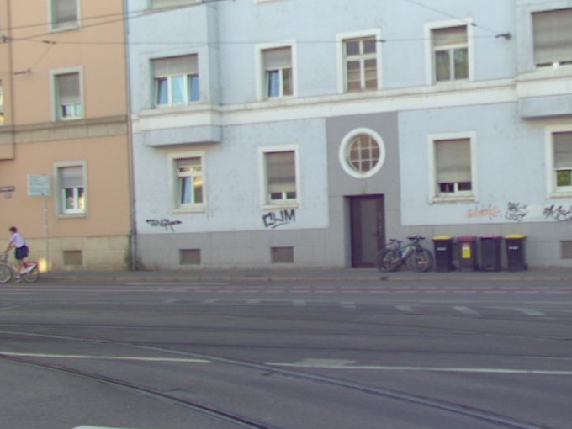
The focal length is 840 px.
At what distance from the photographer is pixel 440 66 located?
2592 centimetres

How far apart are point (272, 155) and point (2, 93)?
38.6ft

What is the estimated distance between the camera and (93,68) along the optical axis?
31714 mm

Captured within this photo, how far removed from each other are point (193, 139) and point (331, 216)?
5510 mm

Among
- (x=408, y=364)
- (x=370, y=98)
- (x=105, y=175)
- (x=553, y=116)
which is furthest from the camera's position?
(x=105, y=175)

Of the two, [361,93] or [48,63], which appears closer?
[361,93]

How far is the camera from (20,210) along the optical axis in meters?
33.3

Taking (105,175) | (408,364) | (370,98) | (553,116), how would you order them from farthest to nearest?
1. (105,175)
2. (370,98)
3. (553,116)
4. (408,364)

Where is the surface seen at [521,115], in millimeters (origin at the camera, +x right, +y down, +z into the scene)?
(6803, -2791, 23709)

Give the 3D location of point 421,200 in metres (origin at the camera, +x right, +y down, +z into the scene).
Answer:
(4.22, -0.43, 25.80)

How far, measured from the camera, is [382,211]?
88.5ft

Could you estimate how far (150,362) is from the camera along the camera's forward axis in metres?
9.57

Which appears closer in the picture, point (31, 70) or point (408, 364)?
point (408, 364)

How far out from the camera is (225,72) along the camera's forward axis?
29.1 meters

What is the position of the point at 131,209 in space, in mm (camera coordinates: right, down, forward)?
(-5455, -138, 30949)

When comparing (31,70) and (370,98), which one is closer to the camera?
(370,98)

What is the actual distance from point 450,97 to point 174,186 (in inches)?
411

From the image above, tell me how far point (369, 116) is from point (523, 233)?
6.07 m

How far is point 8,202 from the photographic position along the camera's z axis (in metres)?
33.6

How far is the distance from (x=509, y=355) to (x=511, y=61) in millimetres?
17150

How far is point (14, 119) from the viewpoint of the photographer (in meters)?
33.5

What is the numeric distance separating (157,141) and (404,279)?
10.3 meters

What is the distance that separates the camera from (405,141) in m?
26.0
